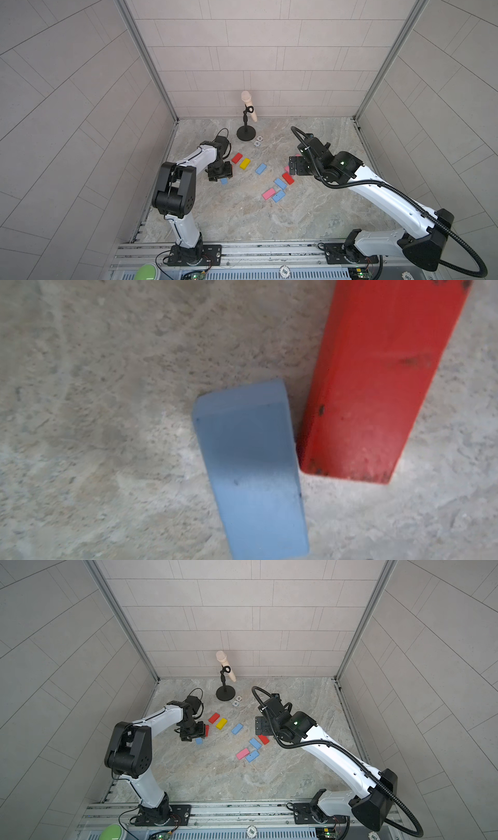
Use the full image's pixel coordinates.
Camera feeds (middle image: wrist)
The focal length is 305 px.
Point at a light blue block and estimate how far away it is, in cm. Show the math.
Pixel: (251, 476)
Opposite edges: (209, 481), (298, 466)
Span in pixels = √((298 - 209)² + (481 - 466)²) = 90 px
Actual span ≈ 2.7 cm
Depth = focal length × actual span / span in pixels = 305 × 2.7 / 90 = 9.2 cm
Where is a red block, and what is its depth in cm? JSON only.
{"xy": [376, 367], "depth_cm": 8.1}
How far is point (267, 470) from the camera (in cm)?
9.3
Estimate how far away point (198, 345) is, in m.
0.091
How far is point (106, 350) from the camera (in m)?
0.090
